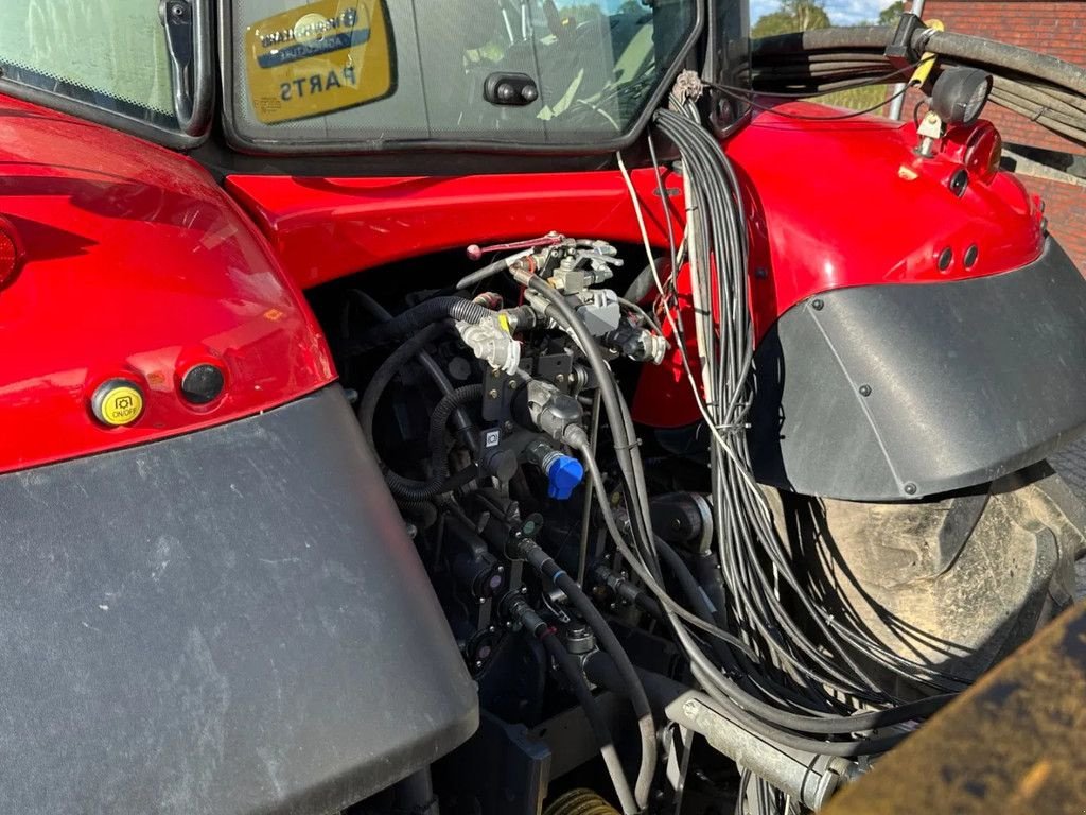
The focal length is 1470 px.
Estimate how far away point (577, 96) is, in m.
2.604
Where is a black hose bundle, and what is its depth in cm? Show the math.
Location: (755, 568)
Edges: (658, 117), (804, 747)
Span in pixels = √((804 − 658)² + (747 − 117)²) = 647 px
Physical span ≈ 113.1 cm
Depth = focal length × physical span / span in pixels = 1470 × 113.1 / 647 = 257.0 cm
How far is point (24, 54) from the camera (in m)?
2.206
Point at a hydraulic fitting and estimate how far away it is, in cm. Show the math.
Location: (492, 343)
Edges: (457, 322), (518, 365)
Span in pixels = √((518 − 457)² + (365 − 322)²) = 75 px
Physical span ≈ 11.7 cm
Depth = focal length × physical span / span in pixels = 1470 × 11.7 / 75 = 229.3 cm
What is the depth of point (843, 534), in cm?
267.3
